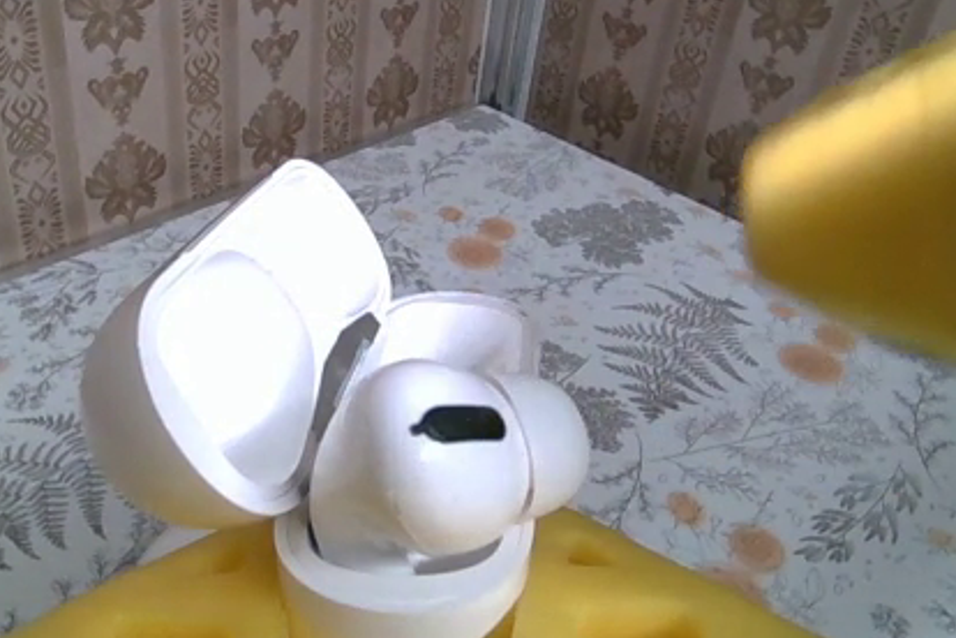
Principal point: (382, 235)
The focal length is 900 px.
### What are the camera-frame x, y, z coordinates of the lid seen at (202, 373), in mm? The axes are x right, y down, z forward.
(-15, 12, 77)

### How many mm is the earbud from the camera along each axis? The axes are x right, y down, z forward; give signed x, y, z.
(5, 16, 67)

